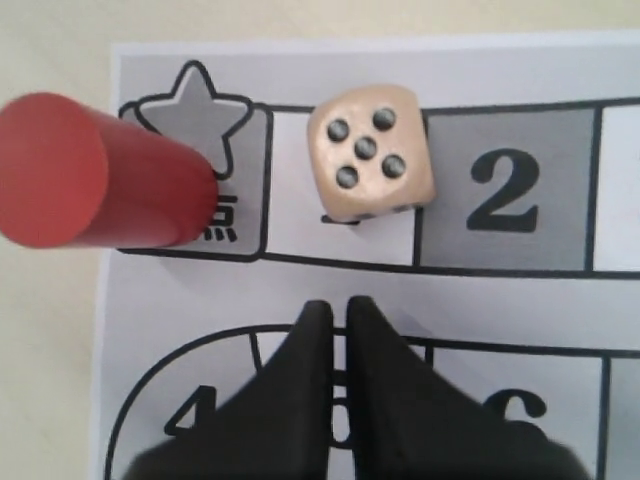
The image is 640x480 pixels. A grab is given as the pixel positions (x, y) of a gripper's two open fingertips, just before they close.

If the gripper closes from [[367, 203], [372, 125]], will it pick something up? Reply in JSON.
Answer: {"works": false, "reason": "too_narrow"}

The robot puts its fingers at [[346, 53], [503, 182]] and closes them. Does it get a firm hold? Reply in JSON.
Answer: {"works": false, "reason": "slips"}

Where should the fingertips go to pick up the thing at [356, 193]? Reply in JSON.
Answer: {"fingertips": [[288, 179], [467, 142]]}

